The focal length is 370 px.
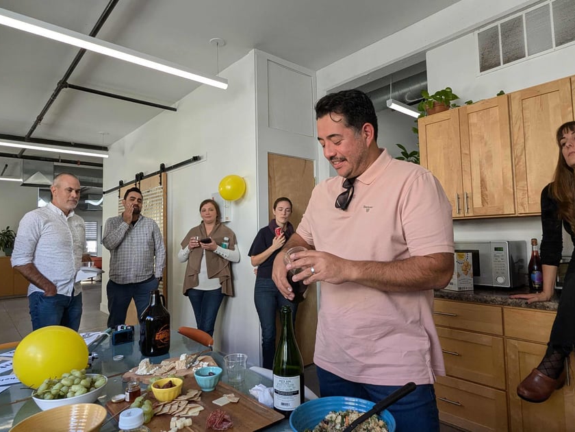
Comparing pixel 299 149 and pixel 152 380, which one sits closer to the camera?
pixel 152 380

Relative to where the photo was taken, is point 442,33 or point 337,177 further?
point 442,33

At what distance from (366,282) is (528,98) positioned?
2.42 m

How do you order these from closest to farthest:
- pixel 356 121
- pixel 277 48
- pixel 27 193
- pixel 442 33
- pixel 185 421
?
1. pixel 185 421
2. pixel 356 121
3. pixel 442 33
4. pixel 277 48
5. pixel 27 193

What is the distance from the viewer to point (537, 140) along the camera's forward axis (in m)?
2.53

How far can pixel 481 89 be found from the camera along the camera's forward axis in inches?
123

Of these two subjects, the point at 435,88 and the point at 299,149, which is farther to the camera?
the point at 299,149

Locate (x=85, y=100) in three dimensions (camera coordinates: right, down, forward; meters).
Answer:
(-2.87, -1.64, 5.25)

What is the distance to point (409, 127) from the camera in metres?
5.59

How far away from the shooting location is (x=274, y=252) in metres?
3.37

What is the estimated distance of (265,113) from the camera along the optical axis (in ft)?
13.1

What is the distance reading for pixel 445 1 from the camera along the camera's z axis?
315 cm

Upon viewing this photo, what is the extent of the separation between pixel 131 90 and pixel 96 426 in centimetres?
502

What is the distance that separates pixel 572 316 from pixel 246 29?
346 centimetres

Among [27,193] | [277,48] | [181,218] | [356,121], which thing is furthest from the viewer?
[27,193]

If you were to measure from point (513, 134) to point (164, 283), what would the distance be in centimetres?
466

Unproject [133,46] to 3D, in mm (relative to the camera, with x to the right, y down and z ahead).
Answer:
(-1633, -1794, 3915)

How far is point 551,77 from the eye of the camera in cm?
275

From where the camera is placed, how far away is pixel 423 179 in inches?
42.5

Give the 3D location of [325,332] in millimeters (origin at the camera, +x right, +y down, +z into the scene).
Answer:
(128, 389, 1232)

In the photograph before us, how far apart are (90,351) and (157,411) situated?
32.8 inches

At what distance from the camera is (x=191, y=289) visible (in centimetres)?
392

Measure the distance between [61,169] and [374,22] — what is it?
7883 millimetres
